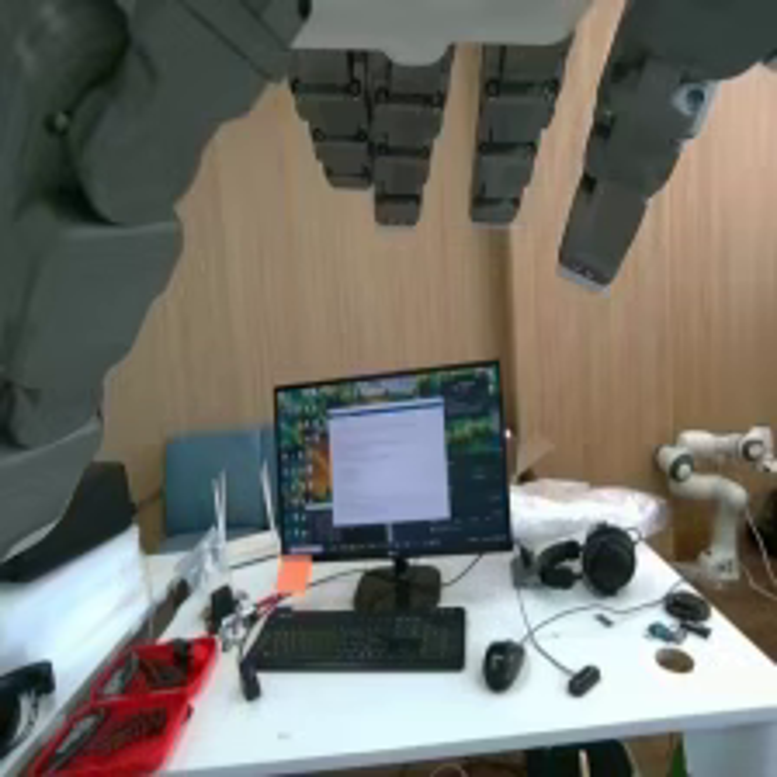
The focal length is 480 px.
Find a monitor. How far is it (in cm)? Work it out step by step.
Location: (400, 466)
Opposite edges: (280, 495), (505, 478)
Size in pixels = sqrt((505 - 280)^2 + (495 - 478)^2) = 226 px
True size ≈ 52.8 cm
Depth = focal length * true size / size in pixels = 480 * 52.8 / 226 = 112.1 cm
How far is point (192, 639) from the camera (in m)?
0.990
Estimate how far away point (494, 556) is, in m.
1.228
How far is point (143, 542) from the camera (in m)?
2.619
